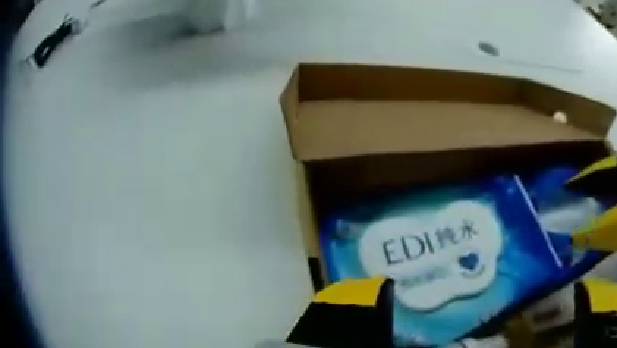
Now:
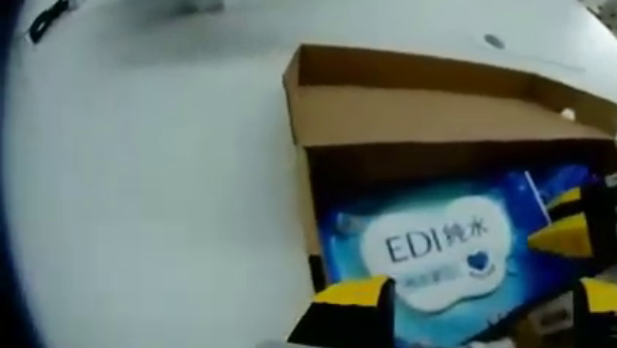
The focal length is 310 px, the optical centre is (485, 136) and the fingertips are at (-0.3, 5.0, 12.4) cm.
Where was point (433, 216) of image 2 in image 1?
[426, 221]
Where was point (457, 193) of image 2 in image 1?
[450, 198]
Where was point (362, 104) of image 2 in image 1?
[359, 118]
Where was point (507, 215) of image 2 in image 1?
[498, 217]
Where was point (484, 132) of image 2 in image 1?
[476, 139]
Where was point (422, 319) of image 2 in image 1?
[417, 317]
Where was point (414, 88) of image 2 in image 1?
[408, 100]
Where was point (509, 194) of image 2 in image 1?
[500, 197]
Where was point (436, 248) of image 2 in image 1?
[429, 250]
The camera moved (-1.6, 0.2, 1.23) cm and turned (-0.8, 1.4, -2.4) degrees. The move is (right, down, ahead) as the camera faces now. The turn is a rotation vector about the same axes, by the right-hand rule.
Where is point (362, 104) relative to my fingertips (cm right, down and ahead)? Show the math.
Same point in image 1: (359, 118)
Lens distortion: too large to triangulate
Estimated depth ≈ 24.0 cm
Right of the camera ≈ -10.1 cm
Down from the camera ≈ -2.6 cm
From the fingertips = (right, down, depth) - fingertips = (-10.1, -2.6, 24.0) - (-0.3, 5.0, 12.4) = (-9.8, -7.6, 11.6) cm
Between the fingers? no
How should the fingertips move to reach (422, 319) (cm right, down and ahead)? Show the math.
Same point in image 1: (417, 317)
Lens distortion: too large to triangulate
Estimated depth ≈ 17.2 cm
Right of the camera ≈ -4.0 cm
Down from the camera ≈ 11.8 cm
From the fingertips = (right, down, depth) - fingertips = (-4.0, 11.8, 17.2) - (-0.3, 5.0, 12.4) = (-3.7, 6.8, 4.8) cm
Between the fingers? no
